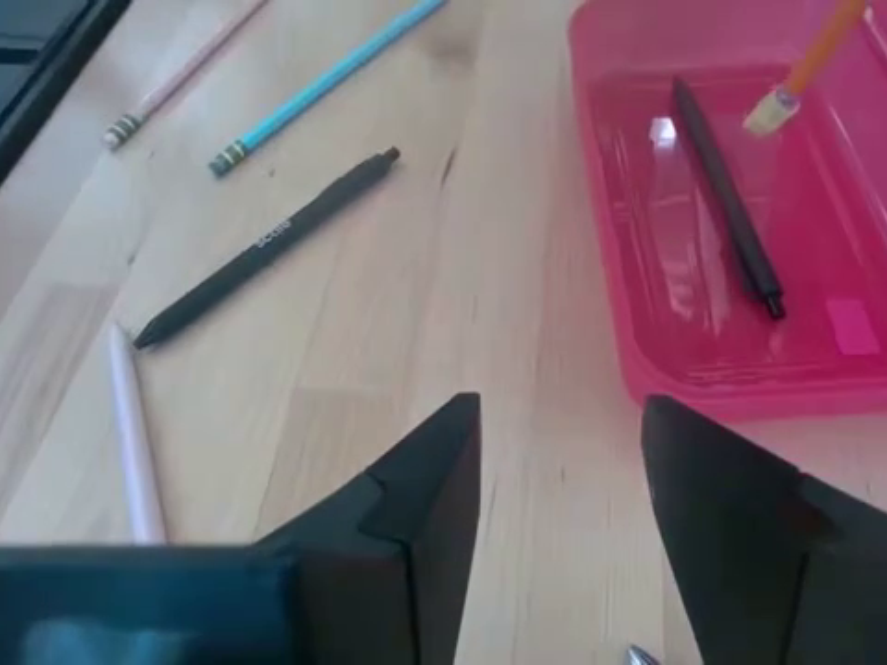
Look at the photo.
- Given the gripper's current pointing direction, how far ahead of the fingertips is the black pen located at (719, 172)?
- Roughly 18.5 cm ahead of the tips.
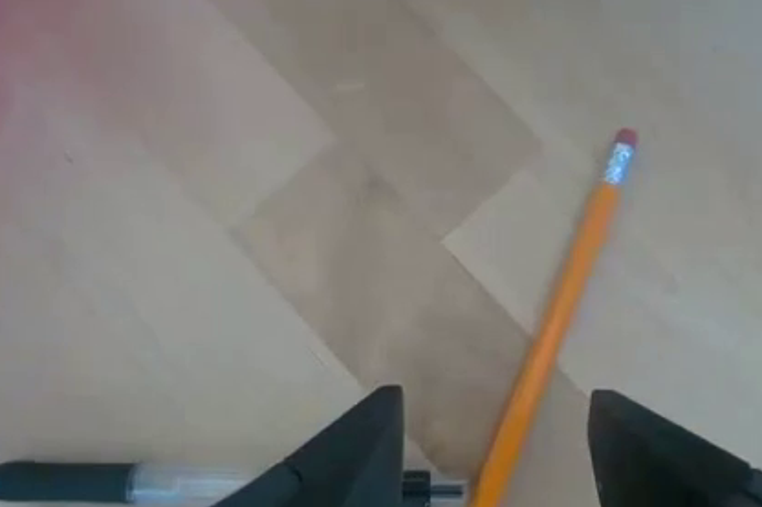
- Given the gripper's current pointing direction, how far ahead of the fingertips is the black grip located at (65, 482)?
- Roughly 4.3 cm ahead of the tips.
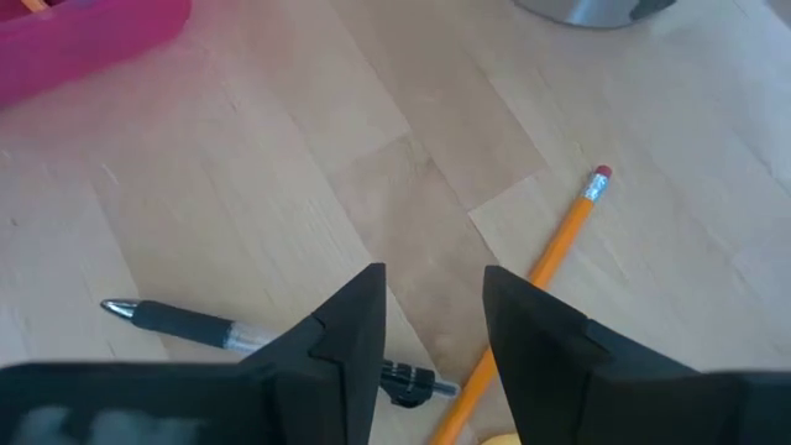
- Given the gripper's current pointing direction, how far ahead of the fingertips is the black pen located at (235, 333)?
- Roughly 3.7 cm ahead of the tips.
